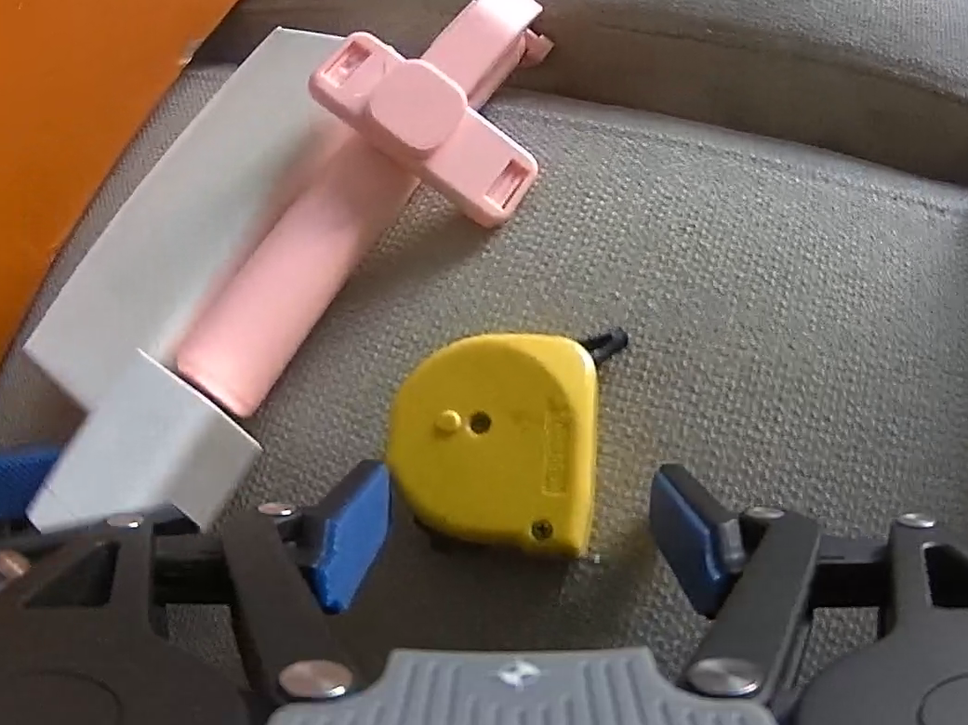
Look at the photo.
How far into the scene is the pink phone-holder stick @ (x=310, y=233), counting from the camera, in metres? Roughly 0.183m
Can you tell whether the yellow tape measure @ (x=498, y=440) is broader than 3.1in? Nope
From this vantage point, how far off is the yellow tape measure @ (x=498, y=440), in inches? Roughly 4.9in
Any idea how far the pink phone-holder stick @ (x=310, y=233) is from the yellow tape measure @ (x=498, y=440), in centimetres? Roughly 9.3cm
